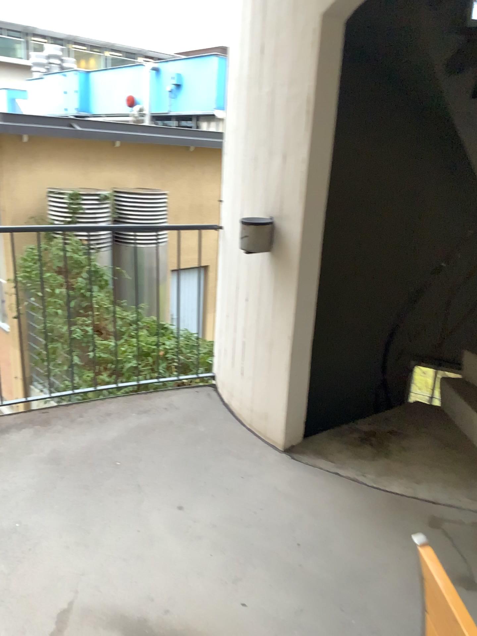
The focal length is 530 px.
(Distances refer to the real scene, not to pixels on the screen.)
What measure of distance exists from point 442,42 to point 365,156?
1234 mm

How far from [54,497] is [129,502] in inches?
12.4

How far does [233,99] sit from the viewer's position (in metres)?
2.76

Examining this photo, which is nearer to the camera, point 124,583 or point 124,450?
point 124,583

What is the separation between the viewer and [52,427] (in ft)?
9.11

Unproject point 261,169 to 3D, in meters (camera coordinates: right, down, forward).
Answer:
(0.11, -0.68, 2.52)

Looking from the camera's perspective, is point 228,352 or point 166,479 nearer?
point 166,479

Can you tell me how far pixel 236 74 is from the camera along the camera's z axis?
272 cm

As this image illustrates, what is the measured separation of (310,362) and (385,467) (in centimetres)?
219

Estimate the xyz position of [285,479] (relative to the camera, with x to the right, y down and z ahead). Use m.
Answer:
(0.23, 0.79, 2.48)

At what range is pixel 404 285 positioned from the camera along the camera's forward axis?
4.86 metres

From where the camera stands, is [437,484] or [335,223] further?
[335,223]

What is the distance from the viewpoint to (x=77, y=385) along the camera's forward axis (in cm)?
307

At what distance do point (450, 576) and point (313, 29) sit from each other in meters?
2.12

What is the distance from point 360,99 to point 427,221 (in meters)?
1.21

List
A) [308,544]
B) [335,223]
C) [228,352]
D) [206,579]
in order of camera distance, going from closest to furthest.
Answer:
[206,579] < [308,544] < [228,352] < [335,223]

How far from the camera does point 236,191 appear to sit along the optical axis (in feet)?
9.16

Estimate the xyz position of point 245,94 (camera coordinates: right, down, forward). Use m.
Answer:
(0.04, -1.06, 2.59)

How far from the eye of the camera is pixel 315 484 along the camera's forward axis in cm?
246

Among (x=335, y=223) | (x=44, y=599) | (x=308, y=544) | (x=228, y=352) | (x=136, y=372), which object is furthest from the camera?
(x=335, y=223)

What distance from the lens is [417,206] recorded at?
4664 millimetres

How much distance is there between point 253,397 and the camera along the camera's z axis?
9.24 feet

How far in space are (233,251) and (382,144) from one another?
234 centimetres
